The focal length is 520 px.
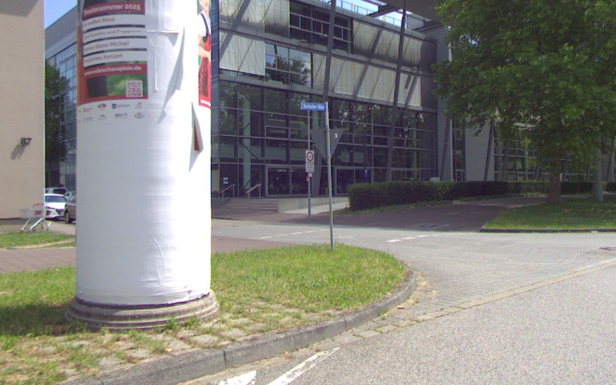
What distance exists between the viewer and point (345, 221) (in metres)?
25.1

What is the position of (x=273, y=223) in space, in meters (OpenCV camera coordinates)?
(-1.64, 1.38, 24.75)

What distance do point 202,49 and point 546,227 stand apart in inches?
631

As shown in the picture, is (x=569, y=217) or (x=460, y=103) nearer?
(x=569, y=217)

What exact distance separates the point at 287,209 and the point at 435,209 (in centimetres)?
906

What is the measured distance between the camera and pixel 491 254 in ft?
38.6

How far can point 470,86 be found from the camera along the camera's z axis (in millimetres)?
29359

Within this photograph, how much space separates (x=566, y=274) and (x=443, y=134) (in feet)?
162

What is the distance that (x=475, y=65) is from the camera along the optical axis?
86.7ft

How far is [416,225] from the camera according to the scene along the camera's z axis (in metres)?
21.7

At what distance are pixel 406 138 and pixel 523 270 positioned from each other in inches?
1757

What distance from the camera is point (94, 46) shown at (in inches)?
193

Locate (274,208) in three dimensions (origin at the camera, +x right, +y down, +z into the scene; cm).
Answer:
(-211, 96, 3303)

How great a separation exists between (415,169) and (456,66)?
2289 cm

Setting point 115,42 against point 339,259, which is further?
point 339,259

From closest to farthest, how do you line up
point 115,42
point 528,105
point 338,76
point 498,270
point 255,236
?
point 115,42
point 498,270
point 255,236
point 528,105
point 338,76

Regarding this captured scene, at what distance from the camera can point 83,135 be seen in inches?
198

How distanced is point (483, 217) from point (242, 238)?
1141 centimetres

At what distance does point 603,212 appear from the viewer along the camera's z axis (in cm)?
2366

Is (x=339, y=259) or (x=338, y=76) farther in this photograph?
(x=338, y=76)

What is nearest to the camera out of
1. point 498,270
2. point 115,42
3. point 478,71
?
point 115,42

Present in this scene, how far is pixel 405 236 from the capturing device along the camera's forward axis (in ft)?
53.1

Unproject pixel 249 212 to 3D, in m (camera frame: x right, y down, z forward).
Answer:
(-3.68, 1.21, 32.76)
